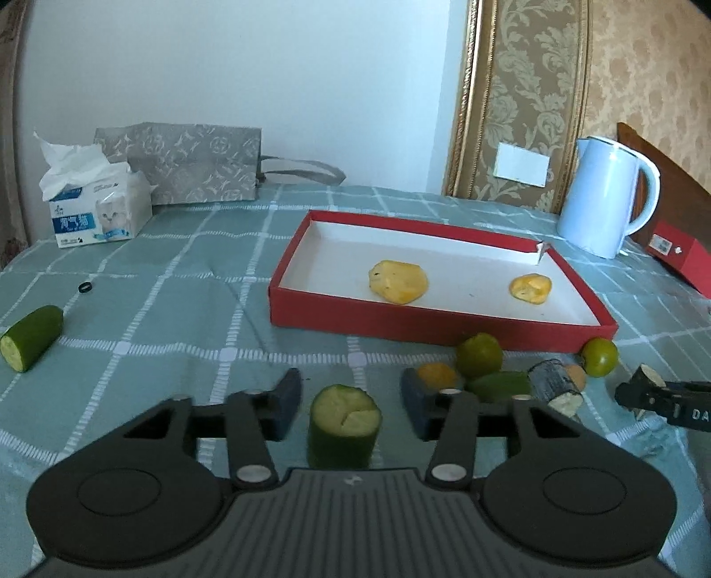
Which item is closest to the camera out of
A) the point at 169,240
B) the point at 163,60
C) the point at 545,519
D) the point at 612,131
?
the point at 545,519

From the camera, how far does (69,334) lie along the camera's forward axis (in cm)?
20.2

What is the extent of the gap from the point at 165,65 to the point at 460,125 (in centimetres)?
72.5

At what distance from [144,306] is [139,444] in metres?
0.233

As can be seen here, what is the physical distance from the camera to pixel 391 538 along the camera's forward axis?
0.143 feet

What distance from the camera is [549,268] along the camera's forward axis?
380 mm

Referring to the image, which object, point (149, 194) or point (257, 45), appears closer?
point (149, 194)

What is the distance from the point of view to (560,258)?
0.362 meters

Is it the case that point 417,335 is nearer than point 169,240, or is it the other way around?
point 417,335

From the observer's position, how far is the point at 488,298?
0.322m

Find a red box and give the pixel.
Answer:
(680,258)

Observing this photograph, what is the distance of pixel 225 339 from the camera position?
23.1 centimetres

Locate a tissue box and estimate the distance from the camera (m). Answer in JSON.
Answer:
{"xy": [96, 209], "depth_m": 0.315}

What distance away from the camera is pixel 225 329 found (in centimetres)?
24.0

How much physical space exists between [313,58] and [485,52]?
0.402 metres

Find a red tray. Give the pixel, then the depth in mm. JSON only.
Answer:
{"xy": [338, 311], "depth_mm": 240}

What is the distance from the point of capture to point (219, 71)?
1.985 ft

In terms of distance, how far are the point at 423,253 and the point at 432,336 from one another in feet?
0.549

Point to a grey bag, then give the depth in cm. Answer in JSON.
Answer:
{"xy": [187, 162], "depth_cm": 44.1}

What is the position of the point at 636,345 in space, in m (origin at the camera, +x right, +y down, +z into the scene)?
(0.327, 0.057, 0.278)

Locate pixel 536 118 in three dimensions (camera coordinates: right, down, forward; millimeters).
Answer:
(475, -459, 677)
